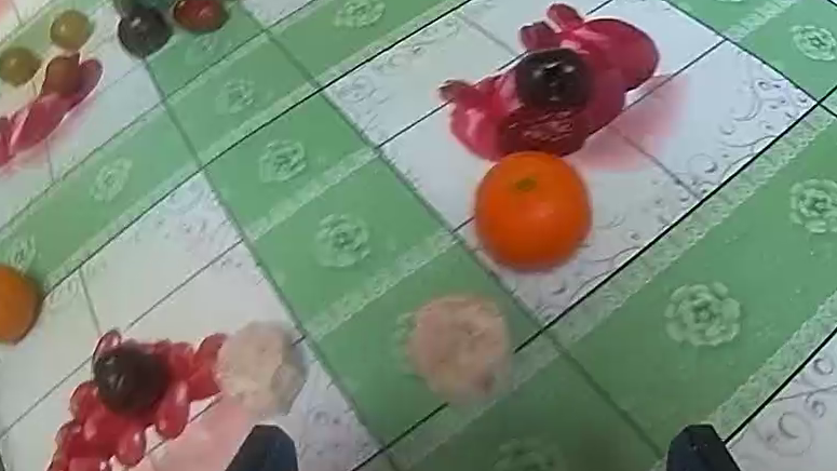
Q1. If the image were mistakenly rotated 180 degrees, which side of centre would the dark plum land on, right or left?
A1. left

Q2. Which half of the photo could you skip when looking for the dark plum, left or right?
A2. left

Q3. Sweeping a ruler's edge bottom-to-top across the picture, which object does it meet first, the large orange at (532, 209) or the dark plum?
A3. the large orange

